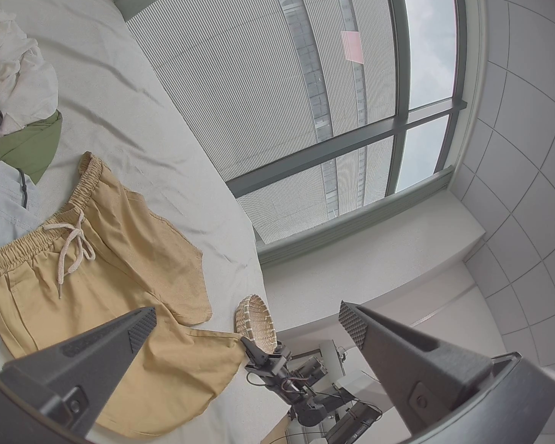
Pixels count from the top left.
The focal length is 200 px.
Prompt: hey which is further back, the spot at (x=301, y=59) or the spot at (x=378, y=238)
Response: The spot at (x=378, y=238)

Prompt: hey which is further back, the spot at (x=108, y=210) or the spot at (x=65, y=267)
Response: The spot at (x=108, y=210)

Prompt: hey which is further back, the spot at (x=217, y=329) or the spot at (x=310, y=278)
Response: The spot at (x=310, y=278)

